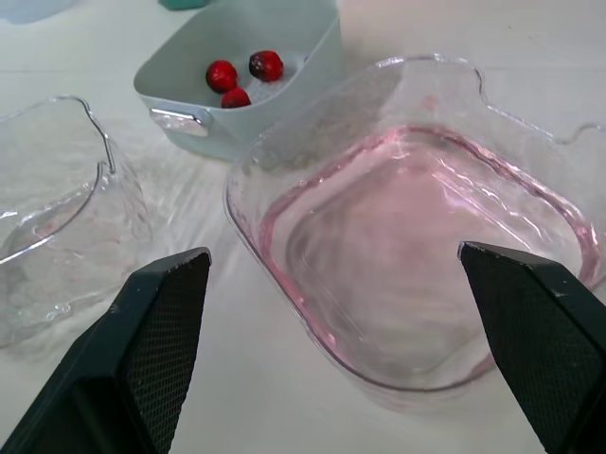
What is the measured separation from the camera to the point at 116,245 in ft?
0.834

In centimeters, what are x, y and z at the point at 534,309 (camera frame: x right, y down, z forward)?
(4.4, 1.6, 7.0)

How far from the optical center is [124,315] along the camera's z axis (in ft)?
0.206

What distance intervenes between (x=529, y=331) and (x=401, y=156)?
0.667 feet

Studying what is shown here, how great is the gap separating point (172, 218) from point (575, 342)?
0.862ft

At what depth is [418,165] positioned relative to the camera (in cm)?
25.1

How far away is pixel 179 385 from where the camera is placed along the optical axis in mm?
74

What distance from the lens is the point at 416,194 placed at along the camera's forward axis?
23.6 cm

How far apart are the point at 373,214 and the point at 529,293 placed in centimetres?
16.7

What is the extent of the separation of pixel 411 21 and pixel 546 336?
364 mm

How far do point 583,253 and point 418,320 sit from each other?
8.8 cm

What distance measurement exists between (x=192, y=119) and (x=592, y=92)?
279mm

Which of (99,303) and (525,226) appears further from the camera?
(99,303)

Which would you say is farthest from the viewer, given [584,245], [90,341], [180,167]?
[180,167]

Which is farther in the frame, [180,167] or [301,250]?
[180,167]

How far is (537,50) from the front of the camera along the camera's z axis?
0.290 meters

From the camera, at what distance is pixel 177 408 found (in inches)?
2.88

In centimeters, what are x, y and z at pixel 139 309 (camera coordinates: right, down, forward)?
(-2.8, 1.4, 6.4)

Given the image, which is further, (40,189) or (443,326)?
(40,189)

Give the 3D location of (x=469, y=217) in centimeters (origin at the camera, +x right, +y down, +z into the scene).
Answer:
(9.8, -0.7, 21.7)

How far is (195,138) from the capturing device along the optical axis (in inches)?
11.58

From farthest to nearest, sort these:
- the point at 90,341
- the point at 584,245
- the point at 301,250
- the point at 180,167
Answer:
the point at 180,167 → the point at 301,250 → the point at 584,245 → the point at 90,341

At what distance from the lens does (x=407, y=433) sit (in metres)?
0.169
